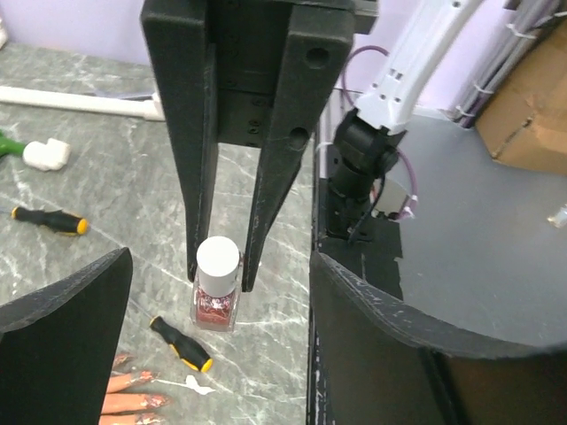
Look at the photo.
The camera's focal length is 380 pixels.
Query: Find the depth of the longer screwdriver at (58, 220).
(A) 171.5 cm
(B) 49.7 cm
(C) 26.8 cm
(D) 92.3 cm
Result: B
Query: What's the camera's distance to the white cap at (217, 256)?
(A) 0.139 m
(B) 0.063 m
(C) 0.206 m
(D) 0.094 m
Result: A
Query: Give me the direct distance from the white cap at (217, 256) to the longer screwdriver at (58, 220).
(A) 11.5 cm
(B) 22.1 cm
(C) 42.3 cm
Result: C
